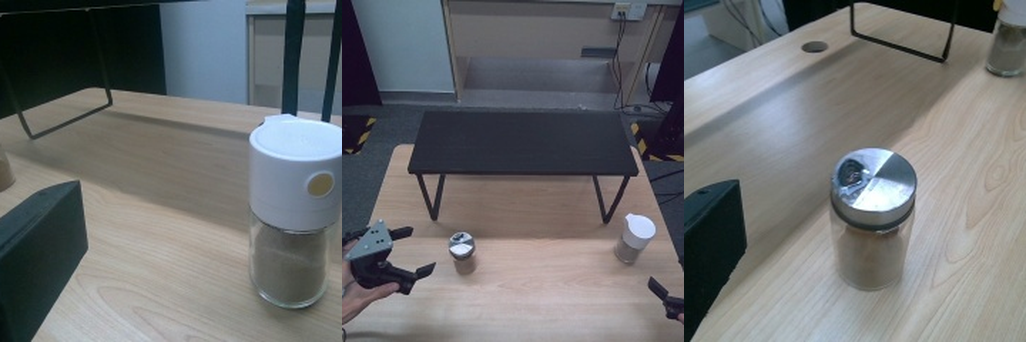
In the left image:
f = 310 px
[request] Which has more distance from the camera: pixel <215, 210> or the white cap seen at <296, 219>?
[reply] pixel <215, 210>
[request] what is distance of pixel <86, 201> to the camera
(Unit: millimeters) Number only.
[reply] 479
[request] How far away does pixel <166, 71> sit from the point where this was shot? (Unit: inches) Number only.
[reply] 91
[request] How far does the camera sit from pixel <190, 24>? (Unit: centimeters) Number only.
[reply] 199
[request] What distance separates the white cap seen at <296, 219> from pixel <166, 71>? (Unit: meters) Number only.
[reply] 2.23
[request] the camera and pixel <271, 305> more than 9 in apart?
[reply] Yes.
